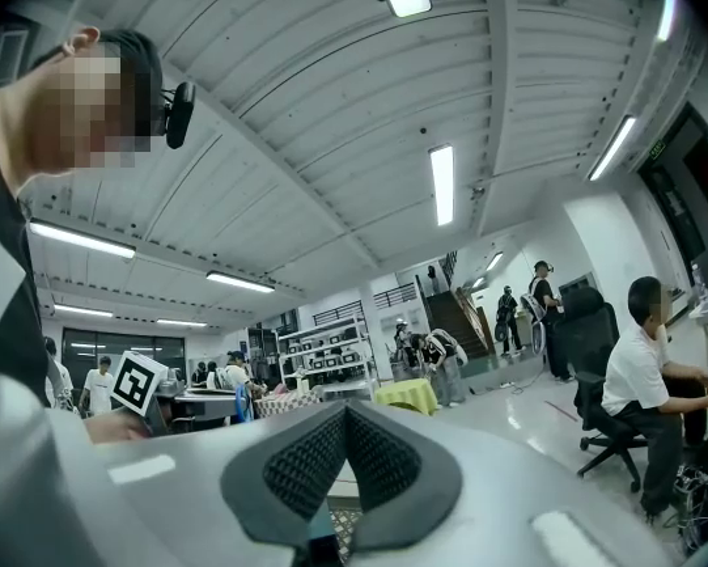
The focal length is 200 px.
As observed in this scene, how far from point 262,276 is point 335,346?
6.159 ft

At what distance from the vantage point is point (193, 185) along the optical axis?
4.836ft

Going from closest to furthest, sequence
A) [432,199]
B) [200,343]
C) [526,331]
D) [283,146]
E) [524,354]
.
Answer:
[283,146] < [432,199] < [524,354] < [526,331] < [200,343]

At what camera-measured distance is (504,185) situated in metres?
2.313

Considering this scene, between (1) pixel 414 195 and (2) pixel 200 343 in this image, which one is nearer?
(1) pixel 414 195

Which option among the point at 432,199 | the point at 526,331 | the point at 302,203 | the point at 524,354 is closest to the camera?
the point at 302,203

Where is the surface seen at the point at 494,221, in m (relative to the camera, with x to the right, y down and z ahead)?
(2.564, -1.178, 3.189)

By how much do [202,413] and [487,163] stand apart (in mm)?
2962

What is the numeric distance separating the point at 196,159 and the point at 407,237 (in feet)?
10.077

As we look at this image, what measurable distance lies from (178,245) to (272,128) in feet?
6.367

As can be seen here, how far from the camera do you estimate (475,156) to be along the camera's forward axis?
189.5cm

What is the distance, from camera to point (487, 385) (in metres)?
2.668

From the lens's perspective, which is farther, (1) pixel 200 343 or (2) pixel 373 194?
(1) pixel 200 343

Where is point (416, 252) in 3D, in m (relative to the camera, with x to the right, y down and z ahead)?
(1.220, -0.622, 3.773)

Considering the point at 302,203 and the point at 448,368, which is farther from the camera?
the point at 448,368

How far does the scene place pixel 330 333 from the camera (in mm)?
3809

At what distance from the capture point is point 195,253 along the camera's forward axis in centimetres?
232.3

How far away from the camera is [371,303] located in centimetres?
398.9

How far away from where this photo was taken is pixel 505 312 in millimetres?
3639

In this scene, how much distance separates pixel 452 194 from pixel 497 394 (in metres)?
2.836

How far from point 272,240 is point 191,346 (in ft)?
14.695

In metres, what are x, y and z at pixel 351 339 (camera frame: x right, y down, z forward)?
(-0.045, 1.010, 3.450)

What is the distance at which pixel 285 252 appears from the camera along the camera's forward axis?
2988 mm
